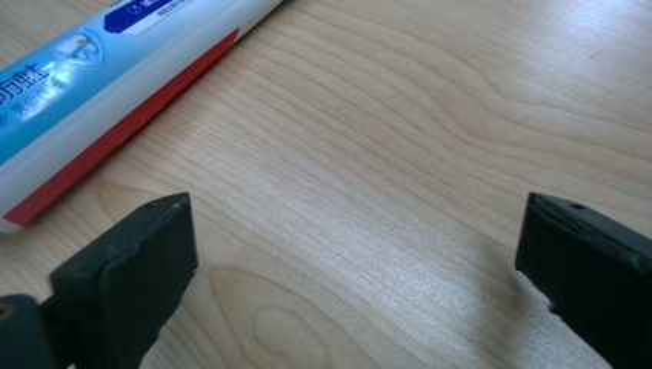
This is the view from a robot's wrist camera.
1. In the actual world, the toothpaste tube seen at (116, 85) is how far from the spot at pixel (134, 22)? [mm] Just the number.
25
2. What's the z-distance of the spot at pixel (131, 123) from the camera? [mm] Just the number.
123
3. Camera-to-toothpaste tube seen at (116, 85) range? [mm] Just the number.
113
